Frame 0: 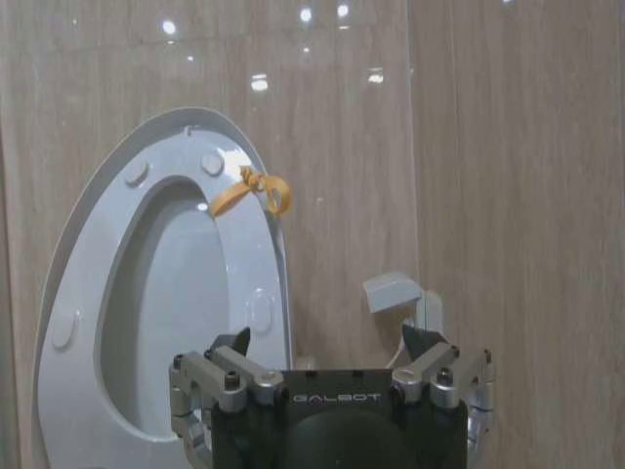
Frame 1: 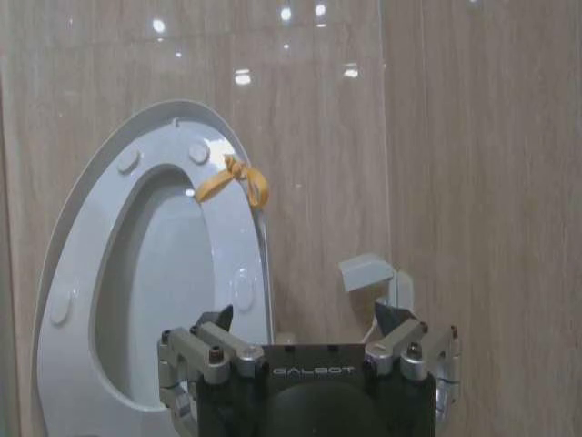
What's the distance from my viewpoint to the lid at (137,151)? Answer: 21.0 inches
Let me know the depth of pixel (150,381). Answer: 19.5 inches
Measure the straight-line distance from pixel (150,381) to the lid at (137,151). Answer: 12.0 inches
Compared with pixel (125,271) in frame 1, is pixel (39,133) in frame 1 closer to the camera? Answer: no
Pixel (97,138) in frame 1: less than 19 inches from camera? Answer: no
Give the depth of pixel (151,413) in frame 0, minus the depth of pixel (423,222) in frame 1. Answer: -7.4 inches
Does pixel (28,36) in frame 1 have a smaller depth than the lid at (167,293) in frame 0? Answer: no
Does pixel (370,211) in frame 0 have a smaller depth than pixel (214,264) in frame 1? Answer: no
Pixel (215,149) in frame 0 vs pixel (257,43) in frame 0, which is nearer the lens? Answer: pixel (215,149) in frame 0
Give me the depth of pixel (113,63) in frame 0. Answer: 32.6 inches
